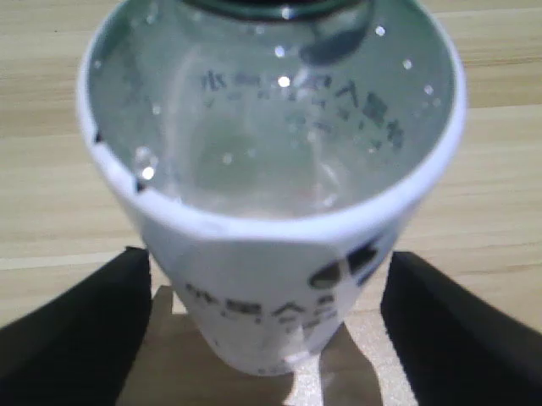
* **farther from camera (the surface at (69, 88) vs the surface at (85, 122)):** surface at (69, 88)
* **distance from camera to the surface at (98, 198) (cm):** 23
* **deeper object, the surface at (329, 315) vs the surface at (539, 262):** surface at (539, 262)
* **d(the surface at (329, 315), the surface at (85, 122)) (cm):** 7
